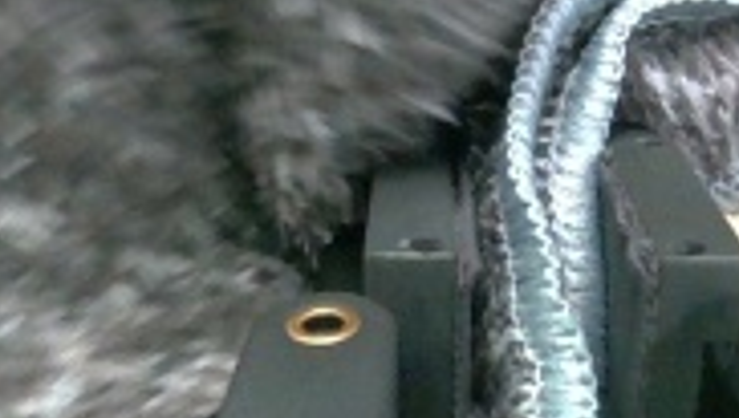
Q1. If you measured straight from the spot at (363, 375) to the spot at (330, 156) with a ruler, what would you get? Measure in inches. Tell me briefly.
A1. The estimated distance from the spot at (330, 156) to the spot at (363, 375) is 1.5 in.

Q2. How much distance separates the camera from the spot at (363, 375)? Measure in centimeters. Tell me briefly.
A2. The spot at (363, 375) has a depth from the camera of 6.9 cm.

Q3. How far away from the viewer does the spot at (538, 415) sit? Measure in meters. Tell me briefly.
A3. From where the picture was taken, the spot at (538, 415) is about 0.085 m away.

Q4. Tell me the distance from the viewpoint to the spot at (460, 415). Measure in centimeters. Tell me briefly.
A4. The spot at (460, 415) sits 8.7 cm from the camera.

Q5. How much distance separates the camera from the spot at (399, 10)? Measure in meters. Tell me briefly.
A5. The spot at (399, 10) lies at roughly 0.097 m from the camera.

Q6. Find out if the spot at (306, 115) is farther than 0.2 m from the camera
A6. No.

